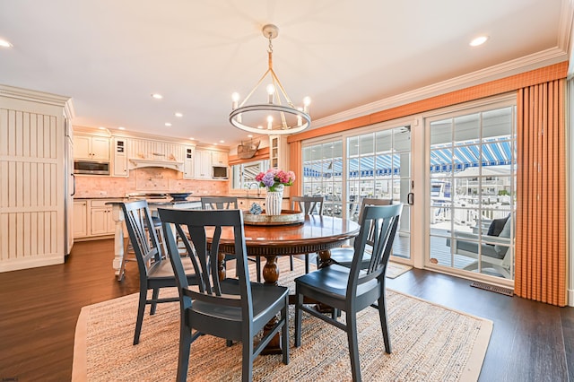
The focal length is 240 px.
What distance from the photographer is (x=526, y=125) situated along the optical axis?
2305 millimetres

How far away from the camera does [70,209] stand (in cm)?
396

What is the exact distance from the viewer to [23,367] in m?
1.40

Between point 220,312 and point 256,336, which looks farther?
point 256,336

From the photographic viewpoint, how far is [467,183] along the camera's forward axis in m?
2.83

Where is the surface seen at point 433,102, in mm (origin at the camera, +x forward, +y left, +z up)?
(2953, -1794, 1081)

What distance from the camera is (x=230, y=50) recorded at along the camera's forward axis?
224 cm

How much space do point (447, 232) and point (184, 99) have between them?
3.95m

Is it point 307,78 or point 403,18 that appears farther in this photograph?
point 307,78

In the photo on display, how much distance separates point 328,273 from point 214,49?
2.17 m

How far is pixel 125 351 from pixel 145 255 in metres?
0.60

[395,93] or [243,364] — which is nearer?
[243,364]

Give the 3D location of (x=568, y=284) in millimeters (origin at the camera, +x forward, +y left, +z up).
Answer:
(2139, -2491, -830)

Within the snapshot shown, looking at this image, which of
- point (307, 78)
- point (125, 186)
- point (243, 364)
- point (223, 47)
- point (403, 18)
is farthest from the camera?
point (125, 186)

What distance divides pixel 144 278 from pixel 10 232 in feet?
10.1

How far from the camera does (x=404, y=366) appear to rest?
4.64 ft

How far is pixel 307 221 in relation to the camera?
2.21 metres

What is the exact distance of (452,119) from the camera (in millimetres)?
2947

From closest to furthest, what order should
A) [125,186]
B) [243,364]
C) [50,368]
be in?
[243,364] → [50,368] → [125,186]

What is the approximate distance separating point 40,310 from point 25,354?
0.71 meters

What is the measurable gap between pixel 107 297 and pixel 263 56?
277 cm

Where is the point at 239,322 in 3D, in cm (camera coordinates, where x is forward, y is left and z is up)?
(107, 21, -58)
